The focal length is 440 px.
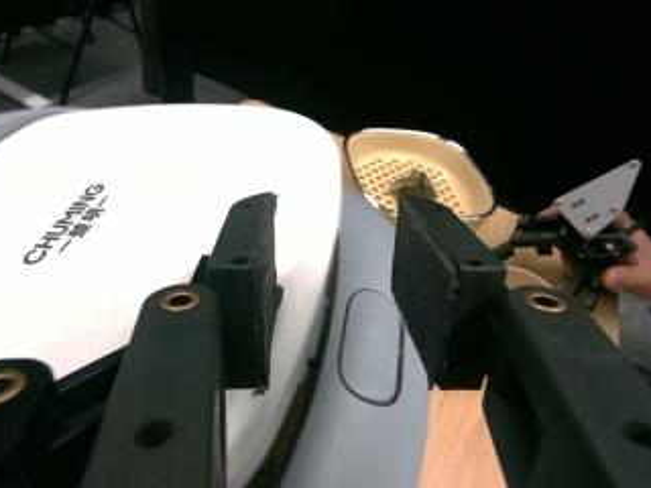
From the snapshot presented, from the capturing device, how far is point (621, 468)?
0.05m

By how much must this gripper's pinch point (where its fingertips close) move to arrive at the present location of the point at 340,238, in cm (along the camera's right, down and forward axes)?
(0.6, 0.3, 6.0)

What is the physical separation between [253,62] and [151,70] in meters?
0.51

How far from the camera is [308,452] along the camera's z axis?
11.8cm

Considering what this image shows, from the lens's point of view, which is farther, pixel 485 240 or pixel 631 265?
pixel 485 240

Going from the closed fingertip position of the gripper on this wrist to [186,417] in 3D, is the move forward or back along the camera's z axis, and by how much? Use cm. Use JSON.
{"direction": "back", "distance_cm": 5.7}

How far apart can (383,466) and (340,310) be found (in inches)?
1.88

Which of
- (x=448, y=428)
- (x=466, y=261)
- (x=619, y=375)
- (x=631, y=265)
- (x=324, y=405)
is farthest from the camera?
(x=631, y=265)

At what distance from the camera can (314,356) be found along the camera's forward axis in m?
0.14

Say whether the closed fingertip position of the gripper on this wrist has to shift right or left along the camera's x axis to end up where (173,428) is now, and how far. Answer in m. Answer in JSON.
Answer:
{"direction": "left", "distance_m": 0.017}

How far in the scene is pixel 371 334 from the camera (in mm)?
142

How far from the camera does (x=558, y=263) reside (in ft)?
1.92

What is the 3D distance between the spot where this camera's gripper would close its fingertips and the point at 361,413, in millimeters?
57

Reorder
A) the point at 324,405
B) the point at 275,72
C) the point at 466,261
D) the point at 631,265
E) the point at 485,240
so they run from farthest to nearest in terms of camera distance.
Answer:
the point at 275,72 → the point at 485,240 → the point at 631,265 → the point at 324,405 → the point at 466,261

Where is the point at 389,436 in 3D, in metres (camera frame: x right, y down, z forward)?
(0.018, 0.054, 0.124)

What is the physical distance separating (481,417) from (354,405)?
333 millimetres

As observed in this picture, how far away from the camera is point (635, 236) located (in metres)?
0.47

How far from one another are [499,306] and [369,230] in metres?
0.10

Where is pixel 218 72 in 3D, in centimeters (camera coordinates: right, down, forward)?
(-33.9, -54.4, 137.7)

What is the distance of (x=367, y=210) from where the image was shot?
7.32 inches

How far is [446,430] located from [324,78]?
36.09 inches

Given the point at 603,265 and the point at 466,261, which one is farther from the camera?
the point at 603,265

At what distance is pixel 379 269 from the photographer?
0.16m

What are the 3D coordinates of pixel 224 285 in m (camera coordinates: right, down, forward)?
(-0.018, 0.007, 0.077)

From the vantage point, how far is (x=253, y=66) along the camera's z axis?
125.3 centimetres

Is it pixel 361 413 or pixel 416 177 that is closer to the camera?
pixel 361 413
